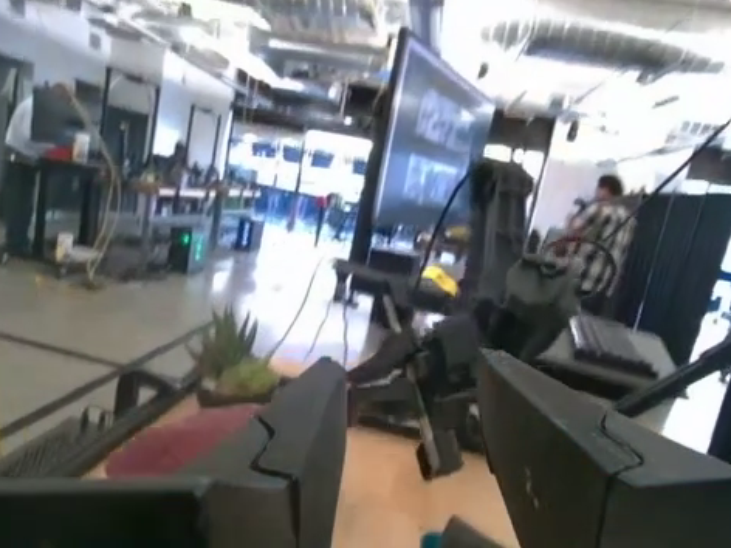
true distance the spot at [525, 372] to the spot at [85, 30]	6.2 m
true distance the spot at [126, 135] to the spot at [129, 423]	5.2 m
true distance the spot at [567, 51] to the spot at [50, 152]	4.5 m
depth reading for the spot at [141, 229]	4.8 m
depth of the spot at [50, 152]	4.4 m
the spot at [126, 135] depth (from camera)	5.0 m
